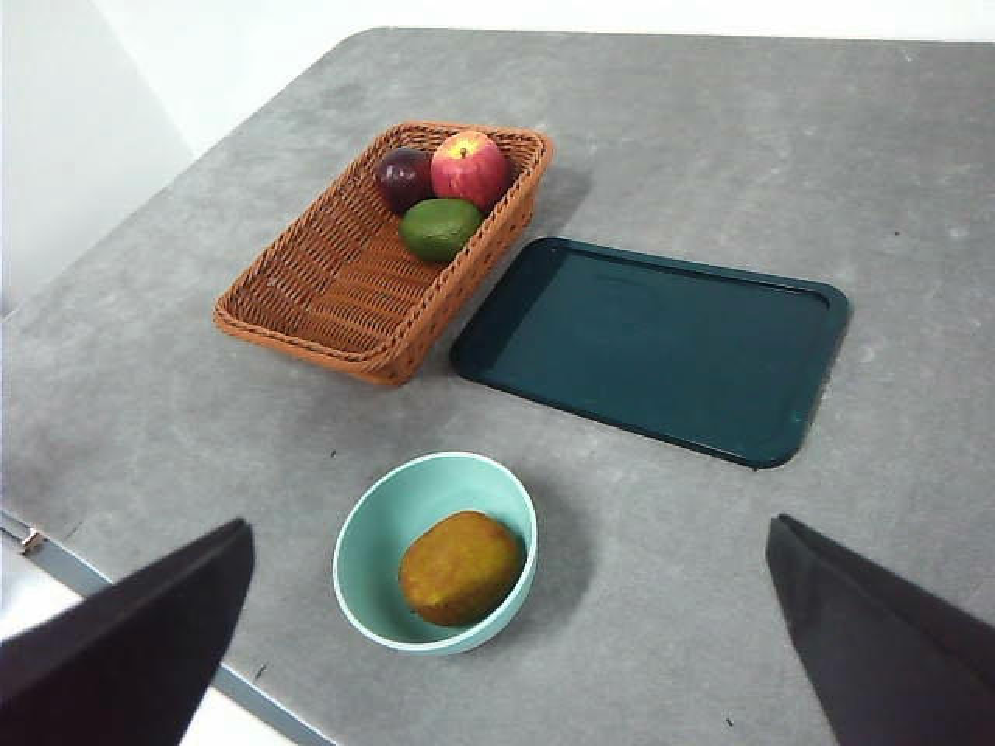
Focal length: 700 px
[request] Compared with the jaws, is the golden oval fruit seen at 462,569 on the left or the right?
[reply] left
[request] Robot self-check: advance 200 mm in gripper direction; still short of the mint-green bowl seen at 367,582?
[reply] yes
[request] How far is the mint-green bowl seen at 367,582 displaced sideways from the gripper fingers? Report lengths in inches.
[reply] 3.3 in left
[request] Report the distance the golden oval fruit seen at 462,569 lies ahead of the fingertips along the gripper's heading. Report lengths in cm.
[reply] around 22.8 cm
